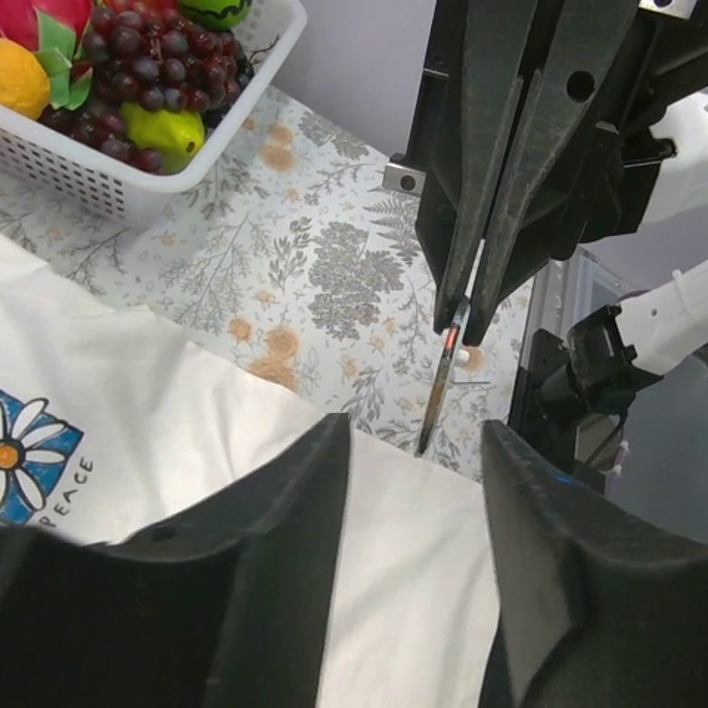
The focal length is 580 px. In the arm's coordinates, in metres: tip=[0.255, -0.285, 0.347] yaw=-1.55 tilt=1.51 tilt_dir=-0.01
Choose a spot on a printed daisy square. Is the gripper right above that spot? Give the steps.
Printed daisy square: pixel (15, 449)
Where the gripper would land: (201, 635)
Offset right in the image ≈ -0.144 m
Offset up in the image ≈ 0.101 m
Image right, in the arm's axes = (cos(yaw), sin(yaw)) = (cos(-1.55), sin(-1.55)) = (0.021, -1.000)
Image up, in the arm's axes = (-sin(yaw), cos(yaw)) = (1.000, 0.021)
Move = offset right * image right + offset up * image up = -0.144 * (0.021, -1.000) + 0.101 * (1.000, 0.021) = (0.098, 0.146) m
Goal = tip + move = (0.255, -0.285) + (0.098, 0.146) = (0.353, -0.139) m
Distance to move = sqrt(0.098^2 + 0.146^2) = 0.176 m
Lined up (within 0.02 m)? 0.176 >= 0.02, so no
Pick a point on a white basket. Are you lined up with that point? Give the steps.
White basket: pixel (127, 195)
Where the gripper would land: (201, 635)
Offset right in the image ≈ -0.133 m
Offset up in the image ≈ 0.294 m
Image right, in the arm's axes = (cos(yaw), sin(yaw)) = (cos(-1.55), sin(-1.55)) = (0.021, -1.000)
Image up, in the arm's axes = (-sin(yaw), cos(yaw)) = (1.000, 0.021)
Move = offset right * image right + offset up * image up = -0.133 * (0.021, -1.000) + 0.294 * (1.000, 0.021) = (0.291, 0.139) m
Goal = tip + move = (0.255, -0.285) + (0.291, 0.139) = (0.546, -0.146) m
Distance to move = sqrt(0.291^2 + 0.139^2) = 0.322 m
Lined up (within 0.02 m)? 0.322 >= 0.02, so no
